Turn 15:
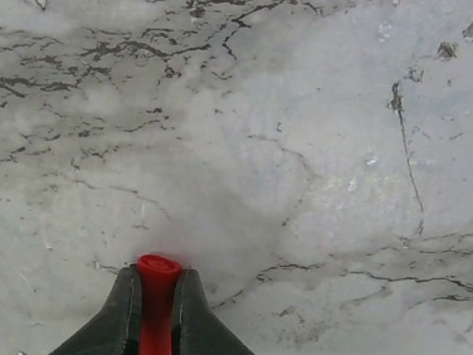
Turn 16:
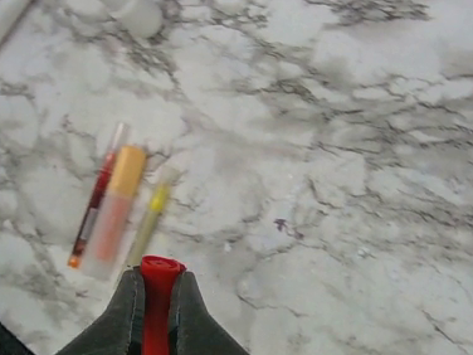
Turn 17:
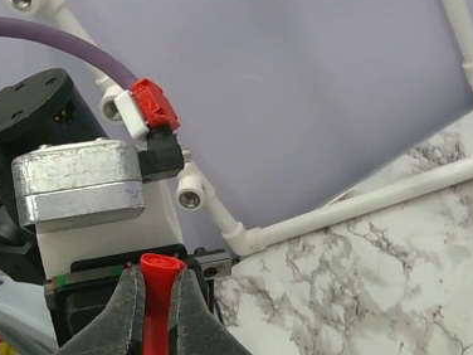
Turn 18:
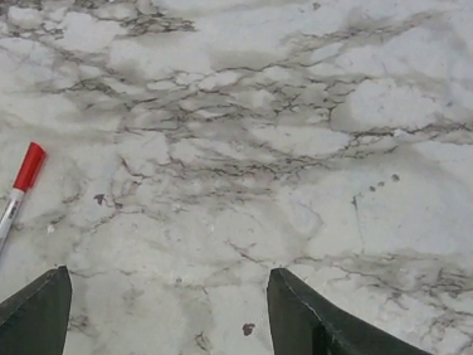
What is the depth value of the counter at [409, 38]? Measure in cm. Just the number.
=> 42.2
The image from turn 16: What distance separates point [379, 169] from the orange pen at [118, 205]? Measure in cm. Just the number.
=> 21.2
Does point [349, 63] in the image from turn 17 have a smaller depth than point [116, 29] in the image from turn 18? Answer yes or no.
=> No.
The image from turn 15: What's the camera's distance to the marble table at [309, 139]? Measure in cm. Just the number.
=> 13.9
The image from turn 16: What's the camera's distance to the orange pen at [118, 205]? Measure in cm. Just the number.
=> 41.8
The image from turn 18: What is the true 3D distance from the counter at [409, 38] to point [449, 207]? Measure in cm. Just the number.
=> 14.5
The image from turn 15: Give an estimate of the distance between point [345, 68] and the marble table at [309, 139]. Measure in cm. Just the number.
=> 2.0
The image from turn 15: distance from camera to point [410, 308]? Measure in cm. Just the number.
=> 15.3
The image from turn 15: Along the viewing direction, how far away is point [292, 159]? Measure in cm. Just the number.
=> 14.0
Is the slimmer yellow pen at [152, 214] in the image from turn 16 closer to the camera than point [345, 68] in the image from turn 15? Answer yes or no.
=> No.
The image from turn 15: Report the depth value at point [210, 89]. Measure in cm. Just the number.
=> 13.4
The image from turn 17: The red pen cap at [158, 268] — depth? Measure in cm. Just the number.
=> 13.7
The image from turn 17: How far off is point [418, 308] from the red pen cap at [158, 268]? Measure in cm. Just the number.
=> 44.1
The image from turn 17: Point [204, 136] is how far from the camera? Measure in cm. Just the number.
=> 68.8
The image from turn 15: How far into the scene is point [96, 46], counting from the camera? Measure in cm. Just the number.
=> 13.1
